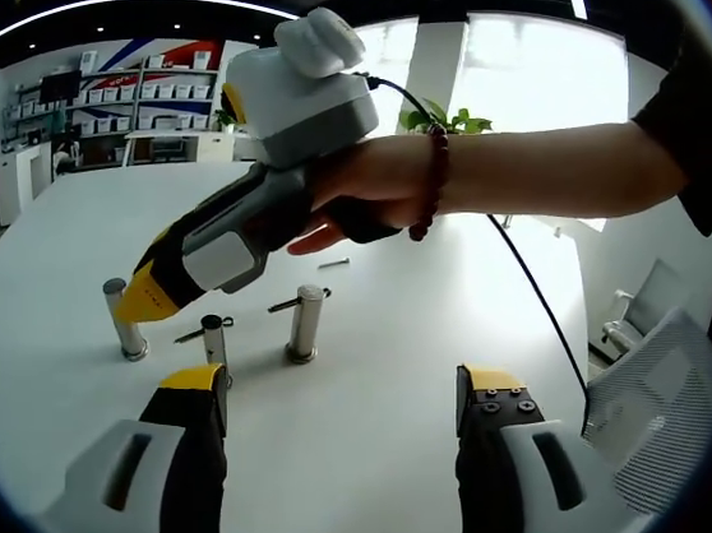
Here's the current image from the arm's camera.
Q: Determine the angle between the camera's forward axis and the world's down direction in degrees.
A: 63
